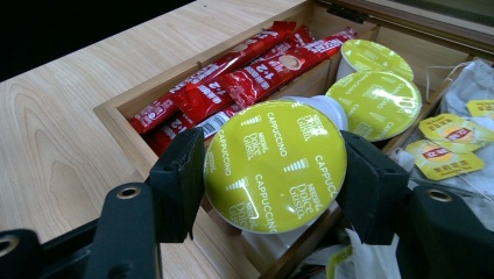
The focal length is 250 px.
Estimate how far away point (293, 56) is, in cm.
17.9
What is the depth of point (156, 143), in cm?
17.8
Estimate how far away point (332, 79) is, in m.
0.203
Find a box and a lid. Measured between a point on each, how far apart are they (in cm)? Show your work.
Box: pixel (428, 50), depth ≈ 19.5 cm
Lid: pixel (275, 167), depth ≈ 7.8 cm
Offset across the image ≈ 15.3 cm
Depth offset = 19.5 - 7.8 = 11.7 cm
Distance = √(offset across the image² + depth offset²) = √(15.3² + 11.7²) = 19.3 cm
